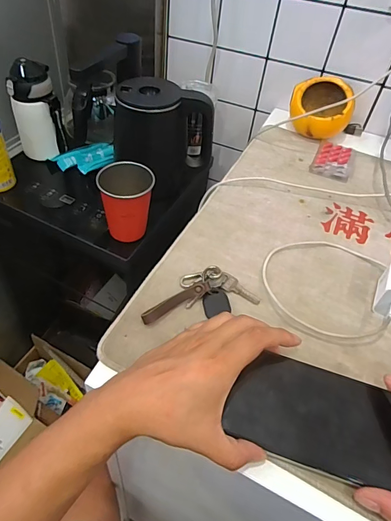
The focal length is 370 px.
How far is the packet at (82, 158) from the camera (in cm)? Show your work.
Opposite edges: (59, 169), (114, 148)
Physical size: about 11.0 cm
Size in the image = sqrt((114 - 59)^2 + (169 - 148)^2) = 59 px
Depth = focal length * physical size / size in the image = 370 * 11.0 / 59 = 69.0 cm
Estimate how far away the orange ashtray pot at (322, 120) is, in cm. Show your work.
Opposite edges: (289, 108), (354, 108)
Physical size: about 10.9 cm
Size in the image = 354 - 289 = 65 px
Depth = focal length * physical size / size in the image = 370 * 10.9 / 65 = 62.0 cm
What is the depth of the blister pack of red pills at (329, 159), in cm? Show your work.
Opposite edges: (314, 156), (352, 168)
Physical size: about 6.3 cm
Size in the image = sqrt((352 - 314)^2 + (168 - 156)^2) = 40 px
Depth = focal length * physical size / size in the image = 370 * 6.3 / 40 = 58.3 cm
